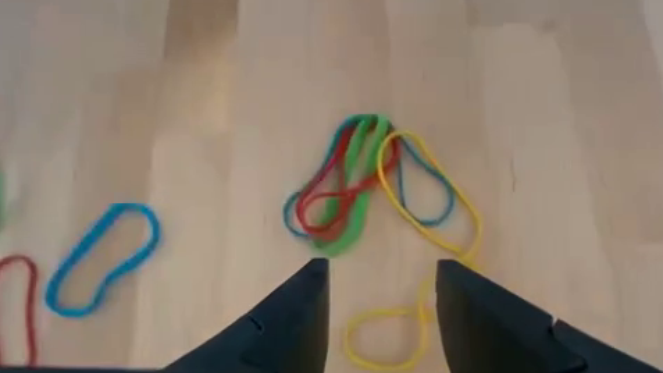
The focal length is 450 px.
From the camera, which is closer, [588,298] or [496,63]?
[588,298]

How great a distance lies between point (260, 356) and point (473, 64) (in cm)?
23.5

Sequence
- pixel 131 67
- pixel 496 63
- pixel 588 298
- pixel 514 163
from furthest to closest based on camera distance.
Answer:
pixel 131 67, pixel 496 63, pixel 514 163, pixel 588 298

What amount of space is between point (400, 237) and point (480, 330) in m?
0.150

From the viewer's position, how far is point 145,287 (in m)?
0.236

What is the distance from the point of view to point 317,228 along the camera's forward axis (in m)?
0.233

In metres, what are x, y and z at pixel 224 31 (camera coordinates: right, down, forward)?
(-0.067, -0.097, 0.286)

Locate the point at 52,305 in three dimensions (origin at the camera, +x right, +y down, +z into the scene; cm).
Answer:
(-15.0, 6.4, 23.7)

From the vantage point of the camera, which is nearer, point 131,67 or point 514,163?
point 514,163

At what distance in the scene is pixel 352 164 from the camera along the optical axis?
0.801ft

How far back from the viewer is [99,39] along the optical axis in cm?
29.5

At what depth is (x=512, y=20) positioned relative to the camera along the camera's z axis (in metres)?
0.264

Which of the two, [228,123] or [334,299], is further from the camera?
[228,123]

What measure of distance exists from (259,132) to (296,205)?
0.050m

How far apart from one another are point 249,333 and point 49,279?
0.751 ft

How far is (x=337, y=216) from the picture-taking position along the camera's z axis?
23.6 cm

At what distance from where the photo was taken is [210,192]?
250mm

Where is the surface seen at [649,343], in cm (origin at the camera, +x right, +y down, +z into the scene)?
(14.4, 7.1, 20.0)

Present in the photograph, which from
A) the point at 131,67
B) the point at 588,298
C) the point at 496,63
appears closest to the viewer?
the point at 588,298

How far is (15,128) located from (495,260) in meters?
0.294

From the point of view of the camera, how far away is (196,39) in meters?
0.286

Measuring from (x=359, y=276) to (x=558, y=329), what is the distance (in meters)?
0.158

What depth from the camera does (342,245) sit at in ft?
0.756
